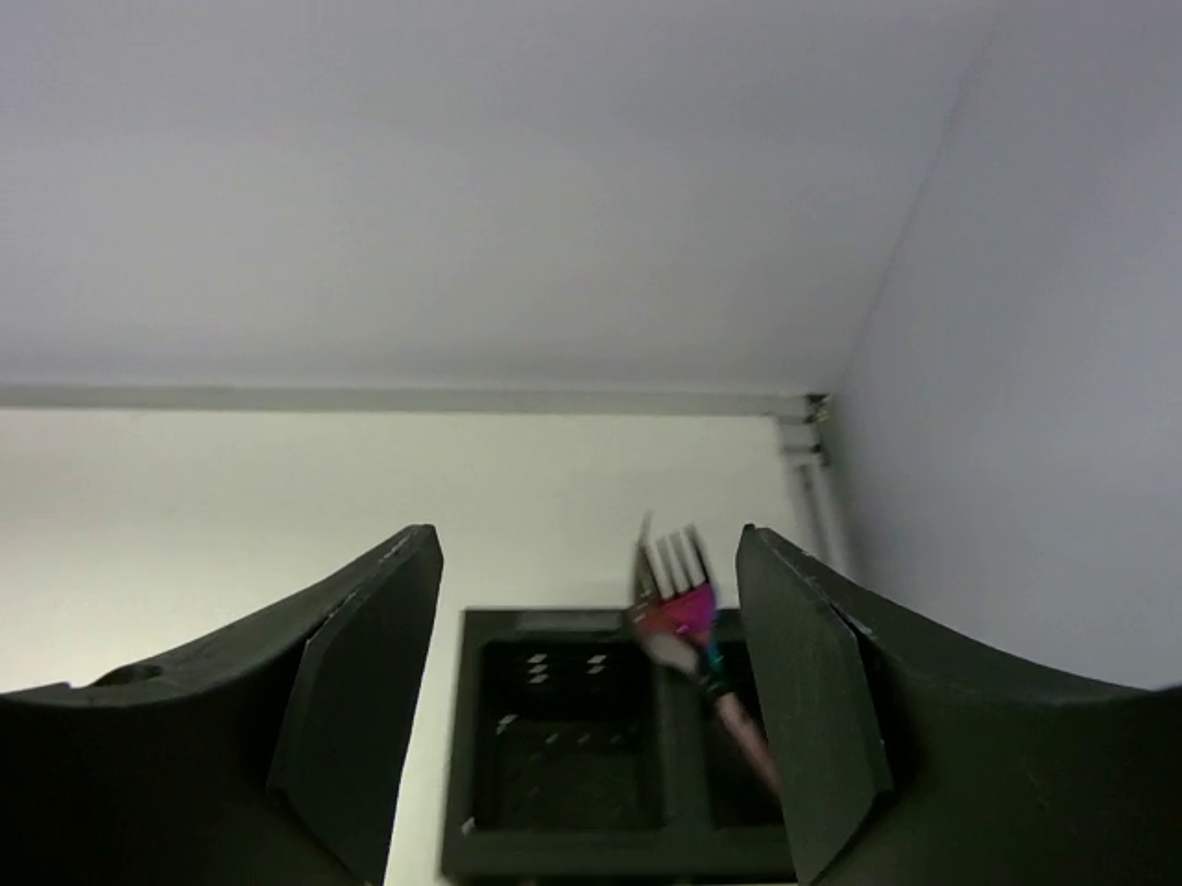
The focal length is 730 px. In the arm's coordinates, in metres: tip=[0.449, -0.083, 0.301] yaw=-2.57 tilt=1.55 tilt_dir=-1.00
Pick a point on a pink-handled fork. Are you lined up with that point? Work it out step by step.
Pink-handled fork: at (675, 598)
Spot straight below the gripper: (565, 835)
Offset right in the picture ~ 0.042 m
Offset up in the picture ~ 0.063 m
Picture right, in the arm's axes = (cos(yaw), sin(yaw)) = (cos(-2.57), sin(-2.57)) = (-0.841, -0.541)
Picture up, in the arm's axes = (-sin(yaw), cos(yaw)) = (0.541, -0.841)
Move = offset right * picture right + offset up * picture up = 0.042 * (-0.841, -0.541) + 0.063 * (0.541, -0.841) = (-0.001, -0.076) m
Goal = tip + move = (0.449, -0.083) + (-0.001, -0.076) = (0.448, -0.159) m
Distance to move = sqrt((-0.001)**2 + (-0.076)**2) = 0.076 m
Lined up (within 0.02 m)? 0.076 >= 0.02, so no
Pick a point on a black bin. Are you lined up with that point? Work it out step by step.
Black bin: at (556, 741)
Spot straight below the gripper: (565, 835)
Offset right in the picture ~ -0.006 m
Offset up in the picture ~ 0.046 m
Picture right, in the arm's axes = (cos(yaw), sin(yaw)) = (cos(-2.57), sin(-2.57)) = (-0.841, -0.541)
Picture up, in the arm's axes = (-sin(yaw), cos(yaw)) = (0.541, -0.841)
Move = offset right * picture right + offset up * picture up = -0.006 * (-0.841, -0.541) + 0.046 * (0.541, -0.841) = (0.030, -0.035) m
Goal = tip + move = (0.449, -0.083) + (0.030, -0.035) = (0.479, -0.118) m
Distance to move = sqrt(0.030**2 + (-0.035)**2) = 0.046 m
Lined up (within 0.02 m)? 0.046 >= 0.02, so no
